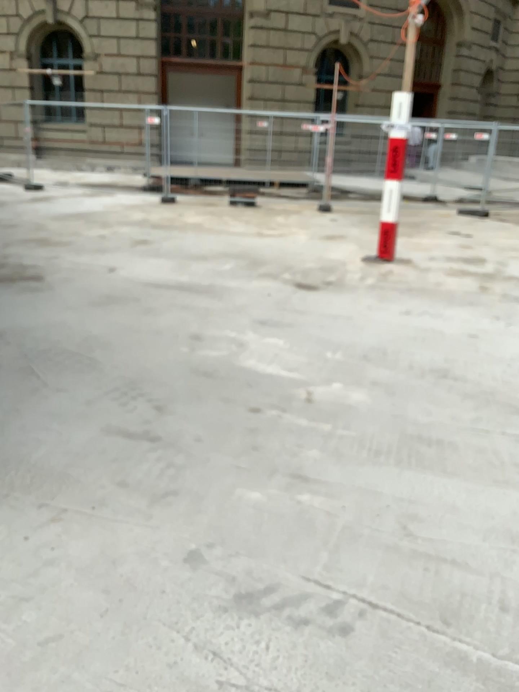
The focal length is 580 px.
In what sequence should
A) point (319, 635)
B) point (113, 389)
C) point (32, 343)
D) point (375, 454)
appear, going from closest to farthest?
point (319, 635), point (375, 454), point (113, 389), point (32, 343)

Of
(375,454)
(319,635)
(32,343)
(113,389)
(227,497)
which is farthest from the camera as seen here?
(32,343)

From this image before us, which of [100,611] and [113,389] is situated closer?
[100,611]

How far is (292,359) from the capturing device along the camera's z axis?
13.1 feet

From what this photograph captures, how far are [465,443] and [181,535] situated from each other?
1.59m

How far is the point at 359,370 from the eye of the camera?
388 cm

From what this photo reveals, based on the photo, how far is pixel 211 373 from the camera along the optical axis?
3.71 m

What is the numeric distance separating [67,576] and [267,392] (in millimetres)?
1762

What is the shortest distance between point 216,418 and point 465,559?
4.75ft

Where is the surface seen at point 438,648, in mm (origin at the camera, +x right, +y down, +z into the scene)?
(531, 913, 1743)

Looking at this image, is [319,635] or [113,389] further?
[113,389]

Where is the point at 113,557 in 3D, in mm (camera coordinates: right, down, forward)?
(-514, 743, 2031)

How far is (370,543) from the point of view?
86.1 inches

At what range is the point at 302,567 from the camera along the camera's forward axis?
80.3 inches

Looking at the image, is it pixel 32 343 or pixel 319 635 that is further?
pixel 32 343

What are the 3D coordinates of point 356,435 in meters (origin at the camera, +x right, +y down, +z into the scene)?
(0.50, 0.47, 3.02)

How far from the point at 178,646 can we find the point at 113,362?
91.8 inches

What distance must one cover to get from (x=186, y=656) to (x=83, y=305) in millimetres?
3668

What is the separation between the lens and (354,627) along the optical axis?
1802 millimetres

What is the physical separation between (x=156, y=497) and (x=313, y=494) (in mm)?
658

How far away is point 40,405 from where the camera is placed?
311 centimetres

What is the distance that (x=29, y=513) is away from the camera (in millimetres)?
2234

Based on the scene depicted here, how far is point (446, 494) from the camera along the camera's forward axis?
2525mm
